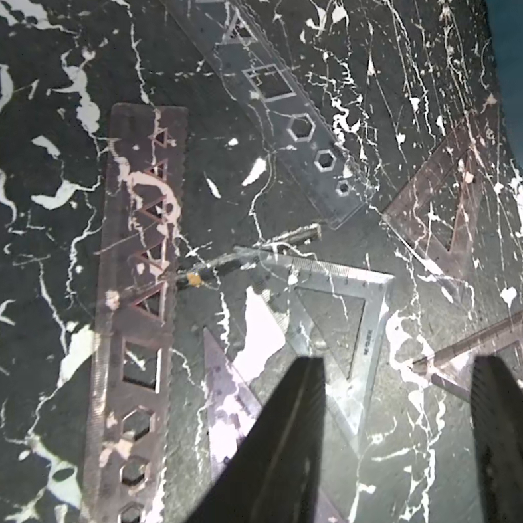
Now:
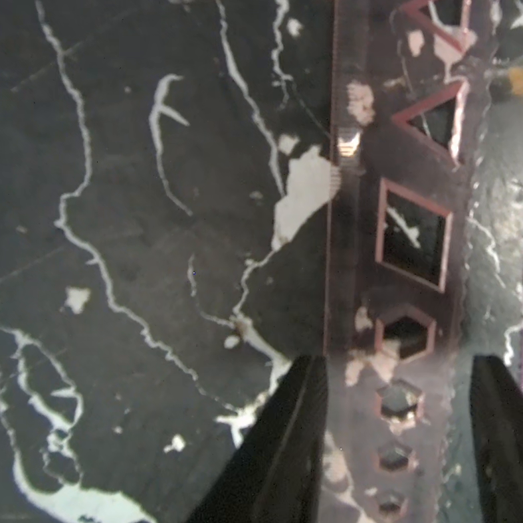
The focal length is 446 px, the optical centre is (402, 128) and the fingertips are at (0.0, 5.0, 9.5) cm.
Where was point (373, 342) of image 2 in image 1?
[117, 433]
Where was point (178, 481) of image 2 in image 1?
out of view
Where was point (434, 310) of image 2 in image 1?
[153, 405]
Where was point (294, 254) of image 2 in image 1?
[71, 388]
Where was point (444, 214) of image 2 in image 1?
[157, 349]
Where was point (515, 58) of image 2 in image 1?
[189, 269]
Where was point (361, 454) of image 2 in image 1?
[109, 518]
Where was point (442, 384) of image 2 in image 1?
[160, 452]
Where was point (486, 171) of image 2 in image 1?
[179, 323]
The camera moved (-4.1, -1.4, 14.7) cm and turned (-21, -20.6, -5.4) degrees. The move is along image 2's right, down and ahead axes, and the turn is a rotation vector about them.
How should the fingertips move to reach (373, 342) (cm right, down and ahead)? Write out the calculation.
Match in image 1: (117, 433)
Lens distortion: small, but non-square pixels can throw off triangulation
Depth by eye: about 10.3 cm
Right of the camera: about -0.7 cm
Down from the camera: about 4.6 cm
From the fingertips = (right, down, depth) - fingertips = (-0.7, 4.6, 10.3) - (0.0, 5.0, 9.5) = (-0.7, -0.4, 0.8) cm
Is that point where the fingertips would close? maybe
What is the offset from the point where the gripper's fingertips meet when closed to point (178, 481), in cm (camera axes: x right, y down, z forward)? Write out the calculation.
Match in image 1: out of view, so can't triangulate
Depth by eye: about 11.1 cm
Right of the camera: about -5.6 cm
Down from the camera: about 8.3 cm
From the fingertips = (right, down, depth) - fingertips = (-5.6, 8.3, 11.1) - (0.0, 5.0, 9.5) = (-5.6, 3.3, 1.6) cm
Is that point where the fingertips would close? no
